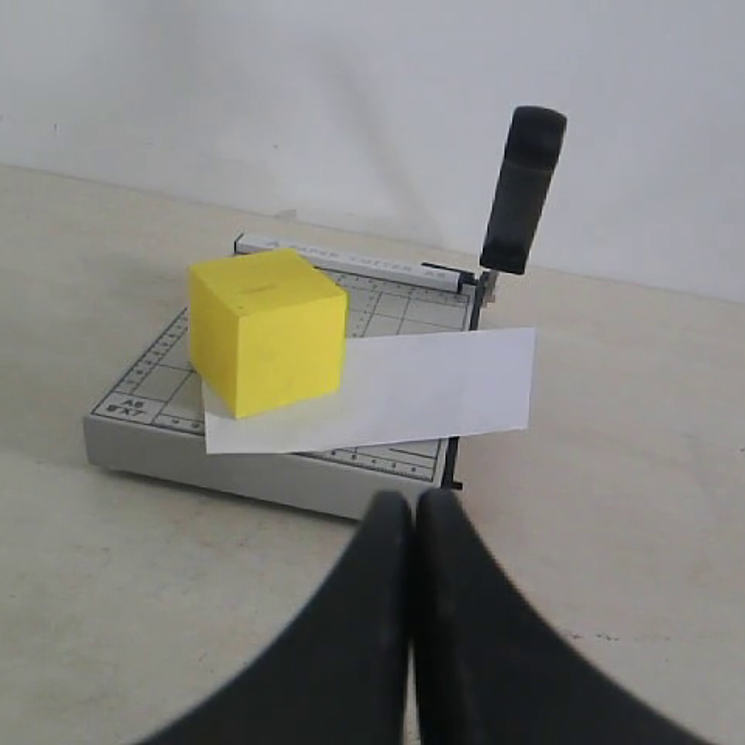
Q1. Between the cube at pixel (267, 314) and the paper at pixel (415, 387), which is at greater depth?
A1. The paper.

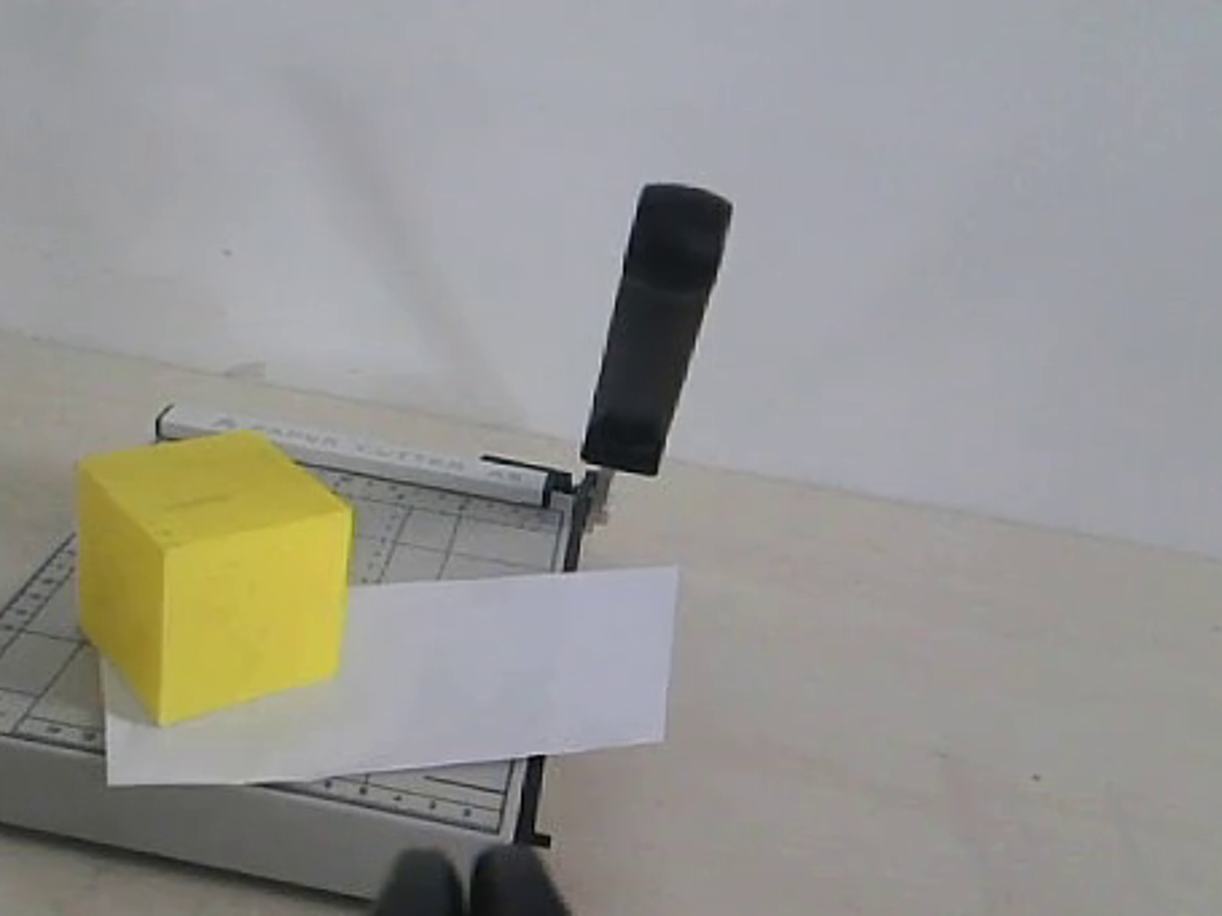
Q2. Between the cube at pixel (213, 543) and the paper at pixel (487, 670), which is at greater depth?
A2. The paper.

